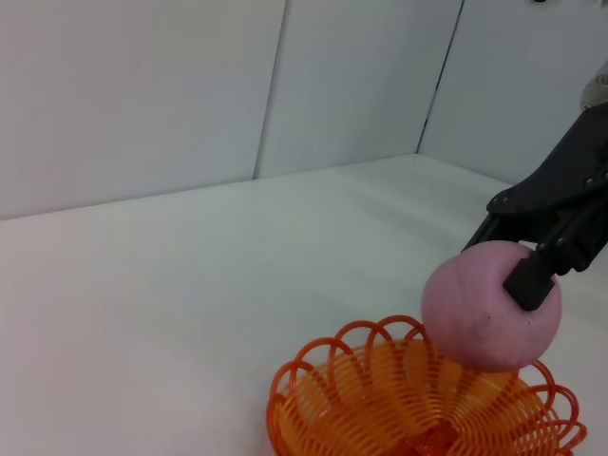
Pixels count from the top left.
How far do you reckon the surface at (567, 239) is from the peach @ (484, 308) (centimeters)? Digits only.
Answer:
4.9
What is the distance between the camera and the peach @ (484, 308) (centimeters)? Digits only.
Answer:
26.9
Can you tell how far the surface at (567, 239) is from the camera (centimeters)? Digits only.
Answer:
27.0
Distance of the basket @ (408, 400) from the lens (centimeters)? Digits only.
Answer:
32.4
So how far is the basket @ (408, 400) from the surface at (55, 297) (centimeters)? Digits only.
Answer:
22.4
